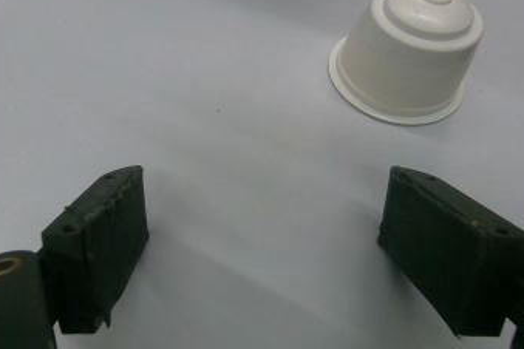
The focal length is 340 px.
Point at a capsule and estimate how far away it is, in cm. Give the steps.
Location: (408, 51)
Opposite edges: (352, 32), (466, 70)
Apparent size = √((466 - 352)² + (70 - 32)²) = 120 px
Actual size ≈ 4.1 cm
Depth = focal length × actual size / apparent size = 340 × 4.1 / 120 = 11.6 cm
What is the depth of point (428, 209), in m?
0.070
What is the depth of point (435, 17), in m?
0.104
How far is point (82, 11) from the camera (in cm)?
15.8
